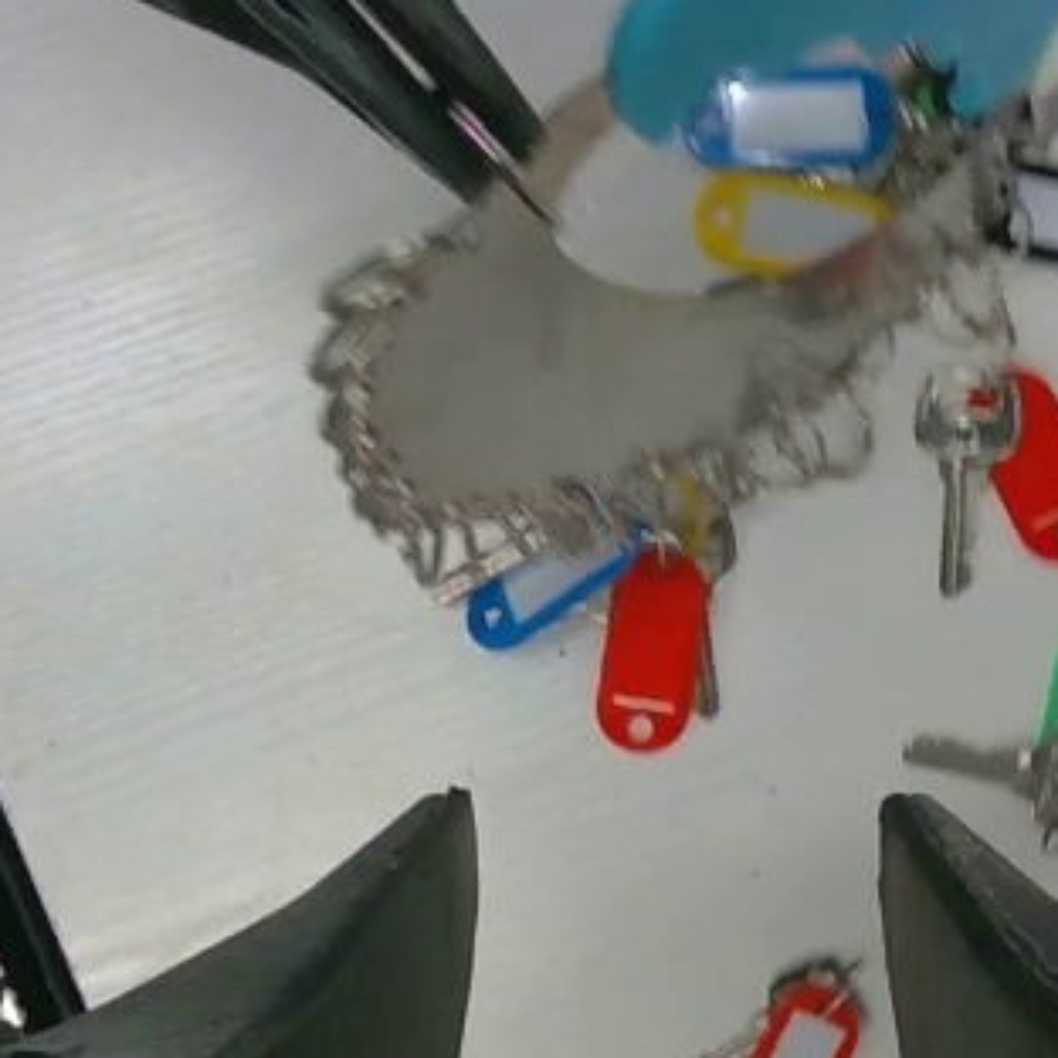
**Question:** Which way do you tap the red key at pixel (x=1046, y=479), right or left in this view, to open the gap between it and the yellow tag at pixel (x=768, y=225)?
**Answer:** right

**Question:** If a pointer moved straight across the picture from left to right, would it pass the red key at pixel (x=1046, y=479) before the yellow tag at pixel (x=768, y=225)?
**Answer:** no

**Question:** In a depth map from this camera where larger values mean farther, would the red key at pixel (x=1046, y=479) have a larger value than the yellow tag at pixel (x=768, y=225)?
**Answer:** yes

